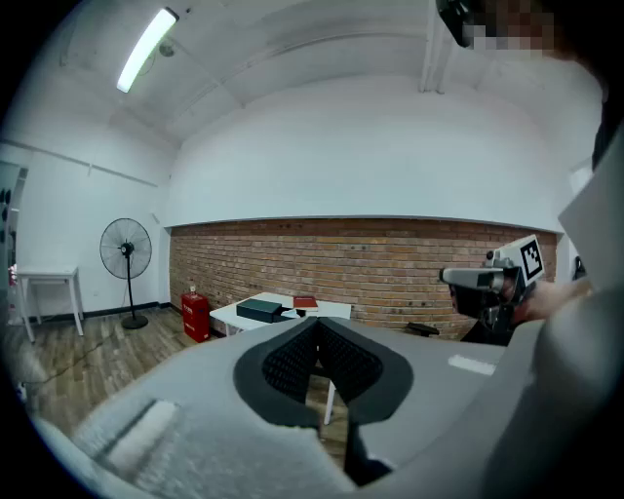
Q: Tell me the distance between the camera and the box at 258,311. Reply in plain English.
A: About 0.766 m from the camera.
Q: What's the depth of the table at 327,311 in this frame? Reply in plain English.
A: Somewhere near 0.979 m.
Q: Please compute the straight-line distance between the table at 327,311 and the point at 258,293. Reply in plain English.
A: They're about 0.747 m apart.
